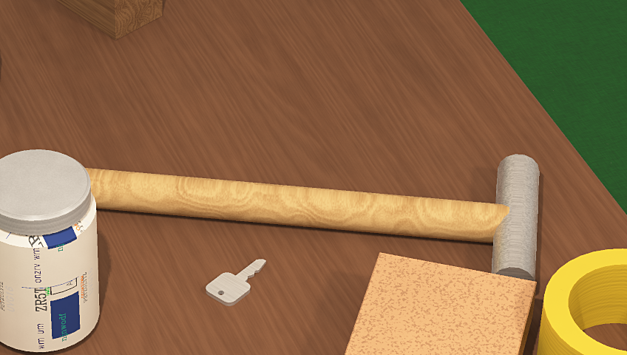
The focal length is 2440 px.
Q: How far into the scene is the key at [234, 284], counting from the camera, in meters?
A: Along the camera's viewing axis, the key at [234, 284] is 1.50 metres out.
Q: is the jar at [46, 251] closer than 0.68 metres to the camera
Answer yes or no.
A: No.
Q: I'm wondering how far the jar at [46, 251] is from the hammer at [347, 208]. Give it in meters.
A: Going straight from the hammer at [347, 208] to the jar at [46, 251] covers 0.22 metres.
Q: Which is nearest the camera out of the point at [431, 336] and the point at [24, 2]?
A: Checking the point at [431, 336] against the point at [24, 2], the one with less depth is the point at [431, 336].
